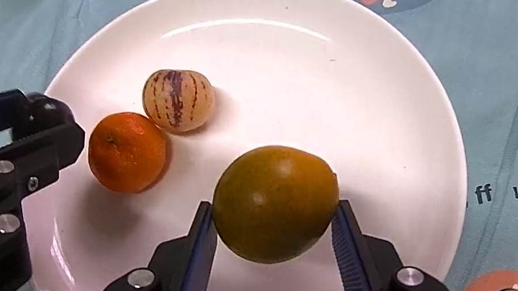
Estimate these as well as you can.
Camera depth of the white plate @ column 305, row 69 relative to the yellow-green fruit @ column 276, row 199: farther.
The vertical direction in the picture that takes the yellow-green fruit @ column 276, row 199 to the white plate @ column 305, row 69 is up.
